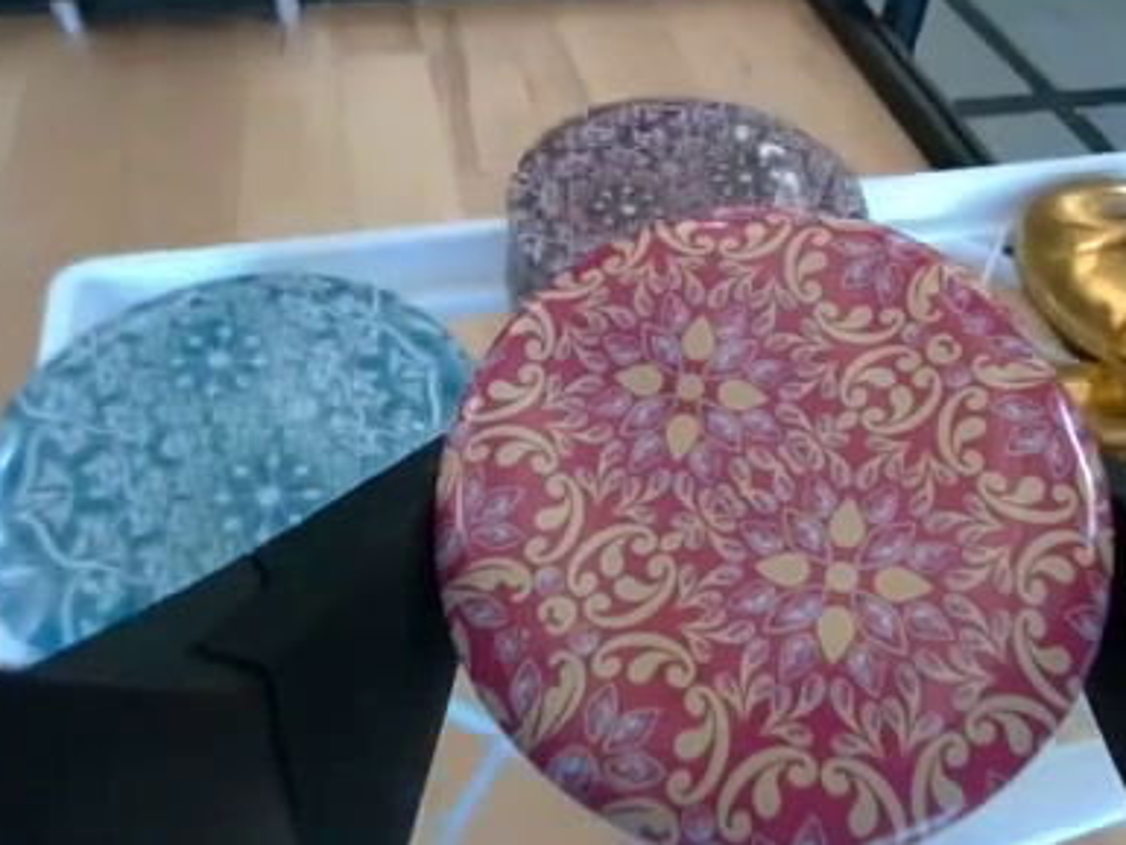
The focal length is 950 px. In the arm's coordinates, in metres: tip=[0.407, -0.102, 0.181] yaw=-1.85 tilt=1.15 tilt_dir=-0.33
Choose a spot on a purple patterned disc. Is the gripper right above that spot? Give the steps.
Purple patterned disc: pixel (682, 162)
Where the gripper would land: (770, 483)
Error right in the picture ~ -0.010 m
Error up in the picture ~ 0.070 m
Picture right, in the arm's axes = (cos(yaw), sin(yaw)) = (cos(-1.85), sin(-1.85)) = (-0.276, -0.961)
Picture up, in the arm's axes = (-sin(yaw), cos(yaw)) = (0.961, -0.276)
Move = error right * picture right + error up * picture up = -0.010 * (-0.276, -0.961) + 0.070 * (0.961, -0.276) = (0.070, -0.010) m
New position = tip + move = (0.407, -0.102) + (0.070, -0.010) = (0.477, -0.112) m
Distance to move = sqrt(0.070**2 + (-0.010)**2) = 0.071 m
Lined up (within 0.02 m)? 0.071 >= 0.02, so no
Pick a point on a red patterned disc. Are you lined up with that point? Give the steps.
Red patterned disc: pixel (776, 533)
Where the gripper would land: (770, 483)
Error right in the picture ~ -0.003 m
Error up in the picture ~ -0.018 m
Picture right, in the arm's axes = (cos(yaw), sin(yaw)) = (cos(-1.85), sin(-1.85)) = (-0.276, -0.961)
Picture up, in the arm's axes = (-sin(yaw), cos(yaw)) = (0.961, -0.276)
Move = error right * picture right + error up * picture up = -0.003 * (-0.276, -0.961) + (-0.018) * (0.961, -0.276) = (-0.016, 0.008) m
New position = tip + move = (0.407, -0.102) + (-0.016, 0.008) = (0.391, -0.094) m
Distance to move = sqrt((-0.016)**2 + 0.008**2) = 0.018 m
Lined up (within 0.02 m)? 0.018 < 0.02, so yes
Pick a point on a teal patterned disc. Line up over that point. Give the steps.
Teal patterned disc: pixel (217, 425)
Where the gripper would land: (770, 483)
Error right in the picture ~ -0.067 m
Error up in the picture ~ 0.010 m
Picture right, in the arm's axes = (cos(yaw), sin(yaw)) = (cos(-1.85), sin(-1.85)) = (-0.276, -0.961)
Picture up, in the arm's axes = (-sin(yaw), cos(yaw)) = (0.961, -0.276)
Move = error right * picture right + error up * picture up = -0.067 * (-0.276, -0.961) + 0.010 * (0.961, -0.276) = (0.028, 0.062) m
New position = tip + move = (0.407, -0.102) + (0.028, 0.062) = (0.435, -0.040) m
Distance to move = sqrt(0.028**2 + 0.062**2) = 0.068 m
Lined up already (within 0.02 m)? 0.068 >= 0.02, so no
